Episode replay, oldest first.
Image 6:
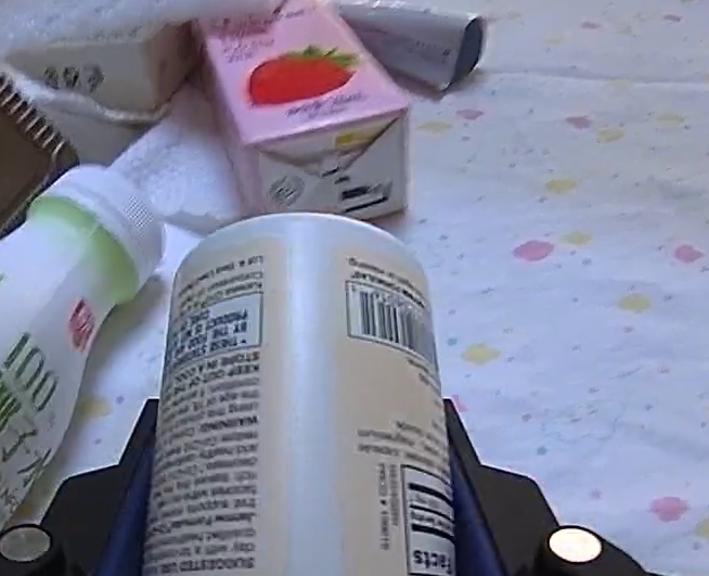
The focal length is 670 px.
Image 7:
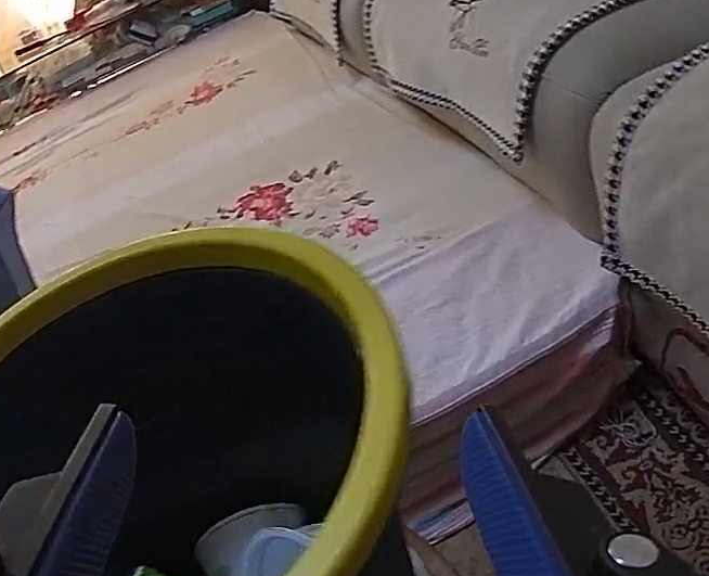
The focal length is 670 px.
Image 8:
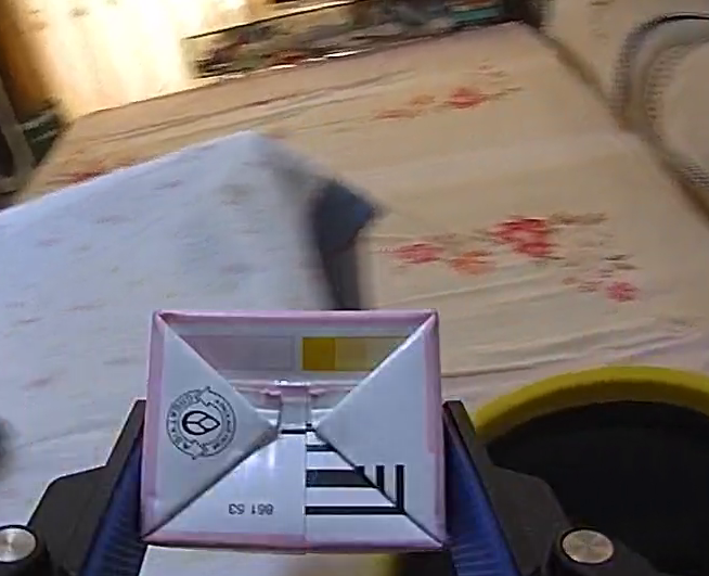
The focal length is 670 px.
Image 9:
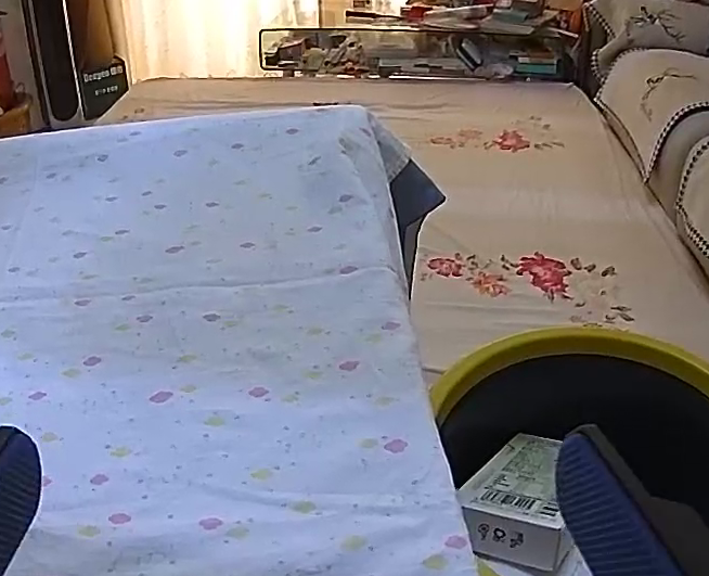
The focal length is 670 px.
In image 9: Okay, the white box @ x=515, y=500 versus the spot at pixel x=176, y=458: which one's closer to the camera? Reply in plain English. Of the white box @ x=515, y=500 and the spot at pixel x=176, y=458, the camera is closer to the spot at pixel x=176, y=458.
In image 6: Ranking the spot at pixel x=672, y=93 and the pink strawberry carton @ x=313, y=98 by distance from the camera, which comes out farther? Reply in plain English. Of the spot at pixel x=672, y=93 and the pink strawberry carton @ x=313, y=98, the camera is farther from the spot at pixel x=672, y=93.
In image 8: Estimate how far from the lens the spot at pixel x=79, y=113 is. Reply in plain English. As far as I can tell, the spot at pixel x=79, y=113 is 281.3 cm from the camera.
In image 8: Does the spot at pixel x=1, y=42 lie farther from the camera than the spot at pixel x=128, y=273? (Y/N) Y
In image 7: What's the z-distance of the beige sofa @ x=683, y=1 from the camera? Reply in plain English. The distance from the camera to the beige sofa @ x=683, y=1 comes out to 81.5 cm.
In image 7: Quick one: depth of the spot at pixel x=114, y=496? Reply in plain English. As far as I can tell, the spot at pixel x=114, y=496 is 9.7 cm from the camera.
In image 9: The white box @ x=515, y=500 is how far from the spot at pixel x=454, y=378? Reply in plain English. The vector from the spot at pixel x=454, y=378 to the white box @ x=515, y=500 has a length of 8.6 cm.
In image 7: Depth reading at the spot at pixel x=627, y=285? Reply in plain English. In camera coordinates, the spot at pixel x=627, y=285 has a depth of 86.1 cm.
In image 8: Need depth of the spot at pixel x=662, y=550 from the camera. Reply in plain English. The spot at pixel x=662, y=550 is at a depth of 33.9 cm.
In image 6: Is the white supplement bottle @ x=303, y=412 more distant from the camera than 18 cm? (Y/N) N
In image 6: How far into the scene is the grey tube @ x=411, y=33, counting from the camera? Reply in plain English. Seen from the camera, the grey tube @ x=411, y=33 lies at a depth of 24.3 cm.
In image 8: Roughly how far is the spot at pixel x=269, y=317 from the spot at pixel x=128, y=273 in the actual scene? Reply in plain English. The actual distance between the spot at pixel x=269, y=317 and the spot at pixel x=128, y=273 is close to 32.3 cm.
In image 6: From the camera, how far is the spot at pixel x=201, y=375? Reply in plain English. Seen from the camera, the spot at pixel x=201, y=375 lies at a depth of 9.2 cm.
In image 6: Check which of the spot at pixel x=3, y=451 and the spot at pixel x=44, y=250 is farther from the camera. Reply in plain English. In terms of distance to the camera, between the spot at pixel x=3, y=451 and the spot at pixel x=44, y=250 the larger belongs to the spot at pixel x=44, y=250.
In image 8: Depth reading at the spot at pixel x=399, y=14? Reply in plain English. The spot at pixel x=399, y=14 appears at a camera distance of 237.9 cm.
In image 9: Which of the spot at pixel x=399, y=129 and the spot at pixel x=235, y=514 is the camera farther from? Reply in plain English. Of the spot at pixel x=399, y=129 and the spot at pixel x=235, y=514, the more remote from the camera is the spot at pixel x=399, y=129.
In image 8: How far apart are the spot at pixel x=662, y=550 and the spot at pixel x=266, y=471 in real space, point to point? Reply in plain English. distance from the spot at pixel x=662, y=550 to the spot at pixel x=266, y=471 is roughly 33.5 cm
